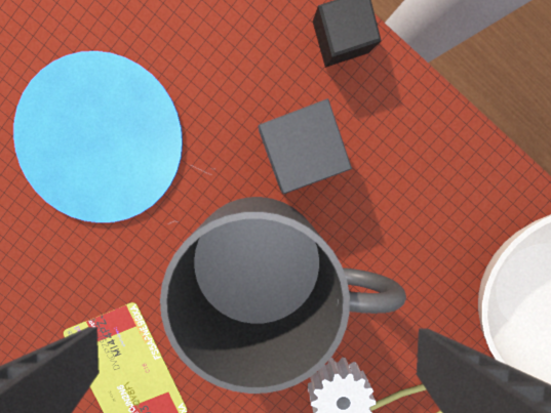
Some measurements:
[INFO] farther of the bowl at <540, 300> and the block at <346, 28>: The bowl
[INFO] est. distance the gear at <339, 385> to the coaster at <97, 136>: 21.4 cm
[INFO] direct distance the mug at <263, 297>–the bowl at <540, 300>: 17.9 cm
